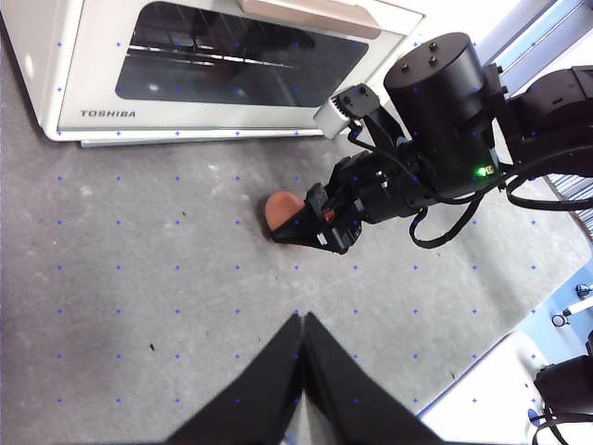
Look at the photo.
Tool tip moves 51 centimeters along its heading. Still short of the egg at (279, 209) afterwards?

no

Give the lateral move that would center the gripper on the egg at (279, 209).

left: 2.5 centimeters

